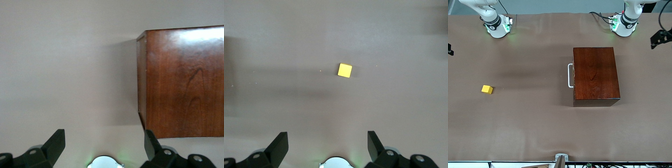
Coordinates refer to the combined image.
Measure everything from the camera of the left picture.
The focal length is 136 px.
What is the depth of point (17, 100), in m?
0.676
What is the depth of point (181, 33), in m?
0.379
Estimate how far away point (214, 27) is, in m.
0.374
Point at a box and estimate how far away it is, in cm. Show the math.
Position in the image: (182, 84)
Edge pixels: (180, 28), (182, 137)
Size in pixels = sqrt((182 - 180)^2 + (137 - 28)^2) = 109 px
True size: about 34.1 cm
Distance = focal length * true size / size in pixels = 136 * 34.1 / 109 = 42.5 cm
